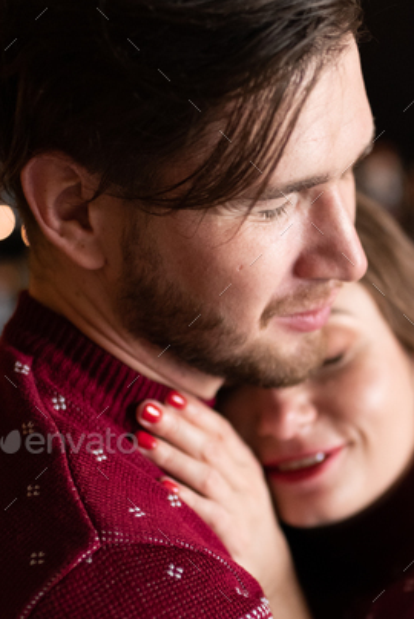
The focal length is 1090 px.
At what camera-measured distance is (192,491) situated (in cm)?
100

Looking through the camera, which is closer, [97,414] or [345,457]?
[97,414]

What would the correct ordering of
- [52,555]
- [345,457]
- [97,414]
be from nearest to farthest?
[52,555] < [97,414] < [345,457]

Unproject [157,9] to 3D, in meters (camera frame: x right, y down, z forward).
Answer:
(-0.04, -0.23, 0.88)

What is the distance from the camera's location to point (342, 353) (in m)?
1.21

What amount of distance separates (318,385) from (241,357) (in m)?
0.20

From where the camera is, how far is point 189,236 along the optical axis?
0.95m

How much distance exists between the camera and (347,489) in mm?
1182

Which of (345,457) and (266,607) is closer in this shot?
(266,607)

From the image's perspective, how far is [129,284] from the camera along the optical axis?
977mm

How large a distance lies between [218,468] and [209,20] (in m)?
0.41

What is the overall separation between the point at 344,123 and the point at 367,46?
0.20m

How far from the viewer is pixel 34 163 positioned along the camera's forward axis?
0.98 m

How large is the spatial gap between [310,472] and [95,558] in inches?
18.3

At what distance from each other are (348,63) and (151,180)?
7.9 inches

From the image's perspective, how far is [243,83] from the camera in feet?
2.90

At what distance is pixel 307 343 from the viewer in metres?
1.07

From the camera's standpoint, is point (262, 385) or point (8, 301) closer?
point (262, 385)

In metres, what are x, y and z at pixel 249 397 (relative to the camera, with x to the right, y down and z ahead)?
(0.05, 0.10, 1.20)

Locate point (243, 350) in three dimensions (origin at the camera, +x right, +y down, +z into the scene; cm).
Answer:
(3, 4, 103)

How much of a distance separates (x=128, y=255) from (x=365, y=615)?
17.4 inches

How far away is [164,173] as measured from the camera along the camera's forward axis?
3.03 ft

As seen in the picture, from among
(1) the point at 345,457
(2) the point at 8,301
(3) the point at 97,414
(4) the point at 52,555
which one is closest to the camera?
(4) the point at 52,555
